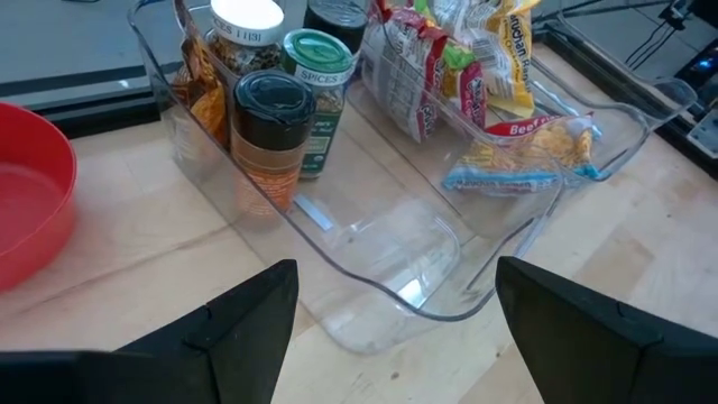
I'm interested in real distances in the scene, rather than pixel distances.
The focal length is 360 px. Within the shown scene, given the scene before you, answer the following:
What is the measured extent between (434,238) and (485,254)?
0.049 meters

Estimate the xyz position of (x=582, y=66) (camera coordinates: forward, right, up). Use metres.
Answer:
(0.626, 0.384, 0.242)

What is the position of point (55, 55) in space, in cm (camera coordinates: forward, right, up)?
(138.3, -117.9, 57.8)

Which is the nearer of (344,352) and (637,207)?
(344,352)

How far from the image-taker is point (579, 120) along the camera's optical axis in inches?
11.58

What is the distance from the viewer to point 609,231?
39.3cm

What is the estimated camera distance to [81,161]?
25.8cm

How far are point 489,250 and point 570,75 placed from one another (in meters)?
0.446

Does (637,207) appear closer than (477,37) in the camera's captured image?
No

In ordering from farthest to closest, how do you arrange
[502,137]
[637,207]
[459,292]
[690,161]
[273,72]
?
[690,161] → [637,207] → [502,137] → [459,292] → [273,72]

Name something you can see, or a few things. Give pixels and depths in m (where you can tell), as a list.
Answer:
- clear spice bin (370, 253)
- green-lidded jar (318, 83): 0.223 m
- dark-capped spice jar (270, 134): 0.191 m
- snack bin (583, 141): 0.287 m

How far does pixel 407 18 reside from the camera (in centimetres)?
29.5

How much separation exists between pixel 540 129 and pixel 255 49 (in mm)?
238

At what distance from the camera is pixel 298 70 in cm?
21.7

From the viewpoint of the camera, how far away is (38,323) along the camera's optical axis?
197 mm

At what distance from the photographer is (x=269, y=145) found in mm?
196

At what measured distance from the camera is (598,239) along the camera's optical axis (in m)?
0.380

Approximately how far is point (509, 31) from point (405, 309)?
0.275 metres
